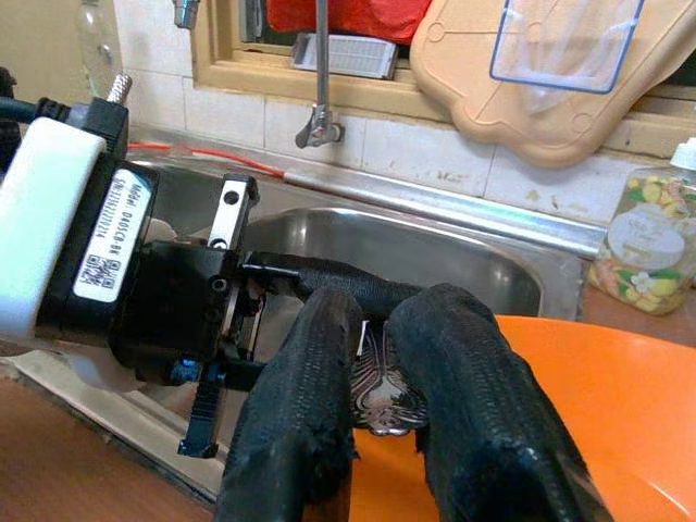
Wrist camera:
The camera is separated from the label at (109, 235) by 10 cm.
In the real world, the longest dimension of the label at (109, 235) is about 3 cm.
